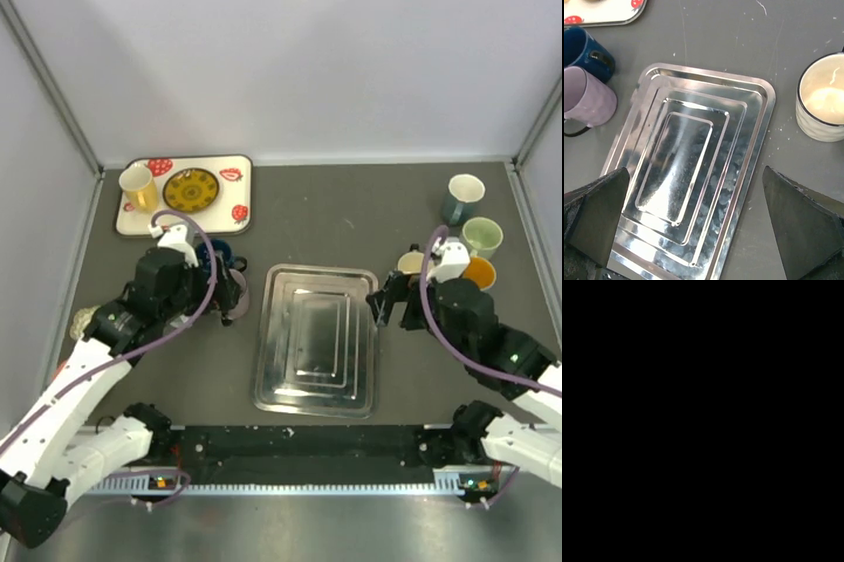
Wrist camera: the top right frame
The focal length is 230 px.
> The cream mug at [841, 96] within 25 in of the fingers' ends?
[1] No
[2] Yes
2
